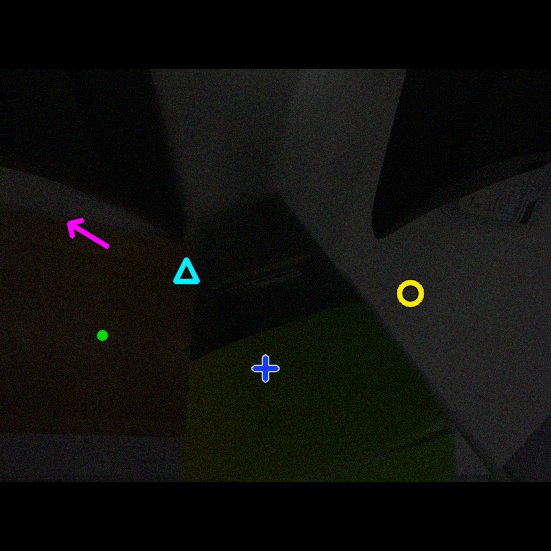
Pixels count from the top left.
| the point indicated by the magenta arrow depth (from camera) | 203 mm |
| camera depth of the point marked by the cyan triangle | 232 mm |
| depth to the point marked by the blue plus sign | 88 mm |
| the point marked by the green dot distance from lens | 242 mm |
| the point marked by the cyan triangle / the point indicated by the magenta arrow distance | 76 mm |
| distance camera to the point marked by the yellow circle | 301 mm |
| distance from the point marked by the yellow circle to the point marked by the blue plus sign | 246 mm |
